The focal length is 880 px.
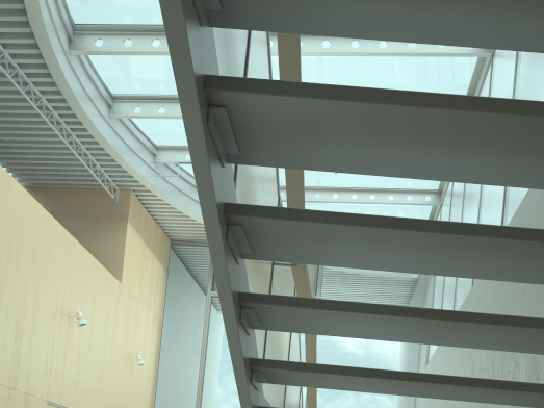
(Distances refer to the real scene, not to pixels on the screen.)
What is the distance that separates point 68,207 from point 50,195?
33 cm

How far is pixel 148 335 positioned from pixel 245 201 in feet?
40.1

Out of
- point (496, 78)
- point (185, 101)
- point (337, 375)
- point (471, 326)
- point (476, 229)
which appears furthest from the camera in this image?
point (496, 78)

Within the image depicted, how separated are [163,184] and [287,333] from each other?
336 inches

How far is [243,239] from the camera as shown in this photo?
3.02m

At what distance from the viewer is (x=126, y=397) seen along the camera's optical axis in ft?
45.7

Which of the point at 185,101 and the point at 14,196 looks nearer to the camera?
the point at 185,101

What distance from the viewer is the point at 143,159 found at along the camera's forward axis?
43.5 ft

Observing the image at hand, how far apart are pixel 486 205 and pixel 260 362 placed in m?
5.78

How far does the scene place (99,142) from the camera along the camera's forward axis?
472 inches

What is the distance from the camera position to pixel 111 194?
14.0 m

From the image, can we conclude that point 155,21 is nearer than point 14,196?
No

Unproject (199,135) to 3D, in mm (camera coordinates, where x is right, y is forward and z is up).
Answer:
(-186, 2451, 162)

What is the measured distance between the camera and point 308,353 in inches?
250

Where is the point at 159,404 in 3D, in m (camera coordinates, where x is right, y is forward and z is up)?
(-2.07, 15.89, -3.54)

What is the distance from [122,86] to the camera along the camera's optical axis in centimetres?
1178

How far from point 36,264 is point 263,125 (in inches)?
317

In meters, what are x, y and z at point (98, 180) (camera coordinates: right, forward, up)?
(-2.40, 13.04, 0.27)

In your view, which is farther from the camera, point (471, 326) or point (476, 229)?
point (471, 326)

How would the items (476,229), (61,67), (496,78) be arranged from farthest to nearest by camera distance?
(61,67) > (496,78) > (476,229)

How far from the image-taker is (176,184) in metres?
14.3

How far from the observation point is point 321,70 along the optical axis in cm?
1108

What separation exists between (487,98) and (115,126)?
10277mm
